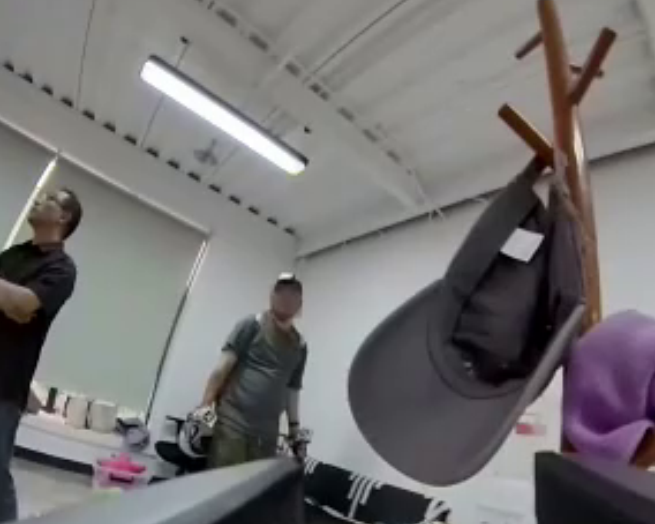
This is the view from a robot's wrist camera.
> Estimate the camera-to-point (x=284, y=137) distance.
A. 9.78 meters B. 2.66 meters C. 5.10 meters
B.
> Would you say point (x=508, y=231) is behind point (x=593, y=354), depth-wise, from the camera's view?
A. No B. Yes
B.
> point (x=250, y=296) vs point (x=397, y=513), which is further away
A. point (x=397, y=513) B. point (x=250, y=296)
B.
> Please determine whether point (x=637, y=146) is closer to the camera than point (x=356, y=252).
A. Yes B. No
A.
